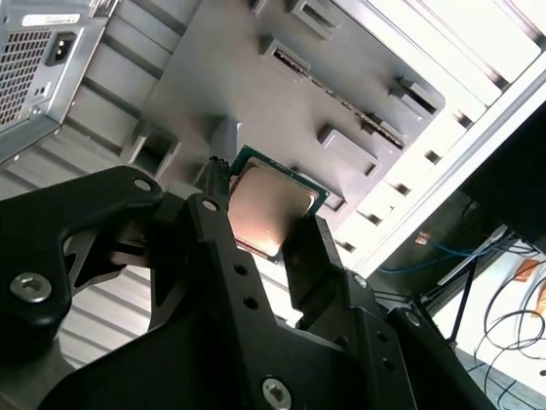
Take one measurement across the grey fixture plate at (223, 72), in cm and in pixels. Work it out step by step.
True size: about 21.5 cm
Edges: (184, 36), (367, 192)
Size in the image = sqrt((367 - 184)^2 + (192 - 36)^2) = 240 px
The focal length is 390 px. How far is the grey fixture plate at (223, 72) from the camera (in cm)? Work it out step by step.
Depth = focal length * true size / size in the image = 390 * 21.5 / 240 = 34.9 cm
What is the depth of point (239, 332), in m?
0.073
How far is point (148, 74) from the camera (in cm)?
32.6
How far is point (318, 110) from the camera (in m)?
0.334
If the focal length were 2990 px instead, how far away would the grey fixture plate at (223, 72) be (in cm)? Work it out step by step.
Depth = focal length * true size / size in the image = 2990 * 21.5 / 240 = 267.9 cm
